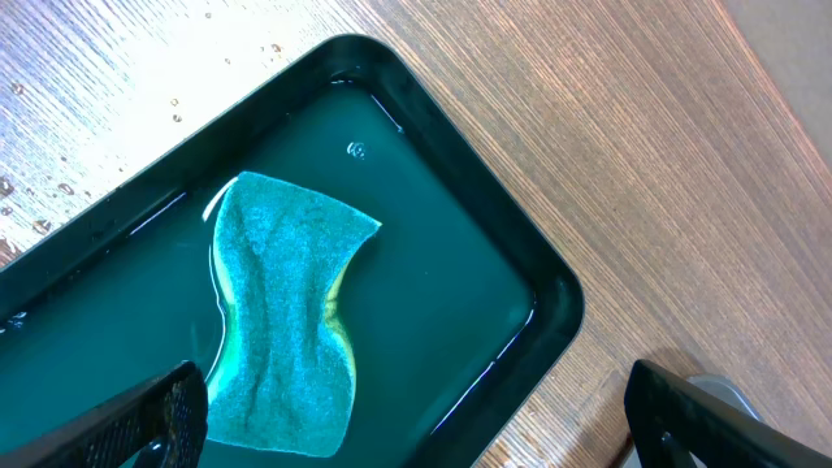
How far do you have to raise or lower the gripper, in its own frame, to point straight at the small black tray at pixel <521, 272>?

You'd move 0.054 m down.

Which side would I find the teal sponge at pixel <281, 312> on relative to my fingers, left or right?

From what I can see, left.

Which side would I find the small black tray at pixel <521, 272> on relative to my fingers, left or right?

From what I can see, right.

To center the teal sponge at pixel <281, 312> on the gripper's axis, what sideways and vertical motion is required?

It's 0.056 m left and 0.034 m down.

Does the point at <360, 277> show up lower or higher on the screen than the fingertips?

In the photo, the point at <360, 277> appears higher than the fingertips.

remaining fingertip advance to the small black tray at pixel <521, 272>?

That'd be 0.138 m.

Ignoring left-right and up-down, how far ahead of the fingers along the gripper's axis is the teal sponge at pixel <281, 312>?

Looks like 0.073 m.

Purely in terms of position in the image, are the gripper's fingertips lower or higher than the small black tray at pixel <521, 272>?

The gripper's fingertips are lower in the image.

